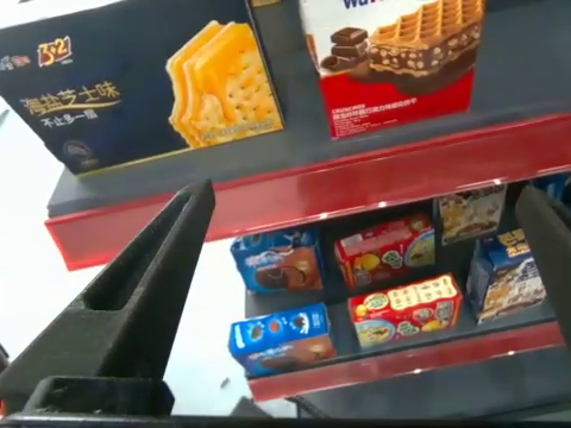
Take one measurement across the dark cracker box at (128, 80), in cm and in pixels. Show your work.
Real span ≈ 14.9 cm
Edges: (11, 106), (261, 52)
Span in the image = √((261 - 11)² + (106 - 52)²) = 256 px
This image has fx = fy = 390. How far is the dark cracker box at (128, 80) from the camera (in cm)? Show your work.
Depth = focal length · real span / span in the image = 390 · 14.9 / 256 = 22.7 cm
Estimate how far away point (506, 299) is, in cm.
51.5
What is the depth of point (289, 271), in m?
0.586
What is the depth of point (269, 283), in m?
0.601
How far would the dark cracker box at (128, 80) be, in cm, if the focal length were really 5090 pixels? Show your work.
Depth = focal length · real span / span in the image = 5090 · 14.9 / 256 = 296.3 cm
